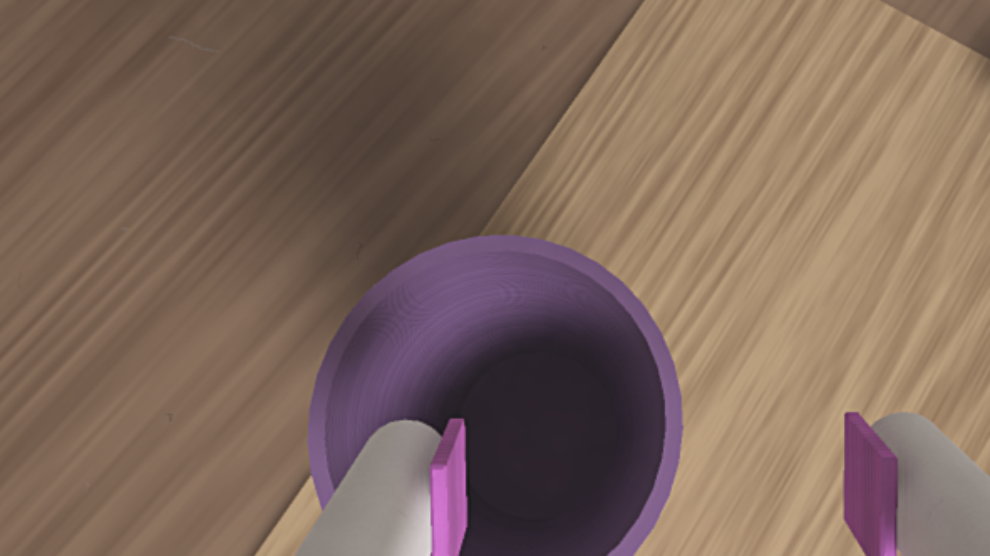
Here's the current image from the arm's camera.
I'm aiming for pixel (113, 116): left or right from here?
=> Easy: left.
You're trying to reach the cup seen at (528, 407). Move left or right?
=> Hmm, left.
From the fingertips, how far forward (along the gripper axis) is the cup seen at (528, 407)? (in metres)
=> 0.089m more.
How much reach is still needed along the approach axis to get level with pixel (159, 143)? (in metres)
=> 0.127m forward.
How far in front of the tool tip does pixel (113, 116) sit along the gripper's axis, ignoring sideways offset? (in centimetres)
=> Estimated 13.1cm.
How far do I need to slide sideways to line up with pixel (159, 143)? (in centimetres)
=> Estimate: 13.4cm left.
